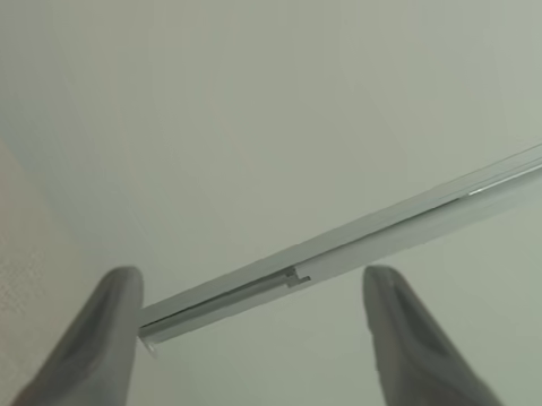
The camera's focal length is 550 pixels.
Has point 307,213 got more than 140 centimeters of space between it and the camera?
no
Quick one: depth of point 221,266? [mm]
784 millimeters
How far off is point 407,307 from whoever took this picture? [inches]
3.6 inches
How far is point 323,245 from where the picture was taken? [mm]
793 millimeters
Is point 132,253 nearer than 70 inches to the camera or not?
yes
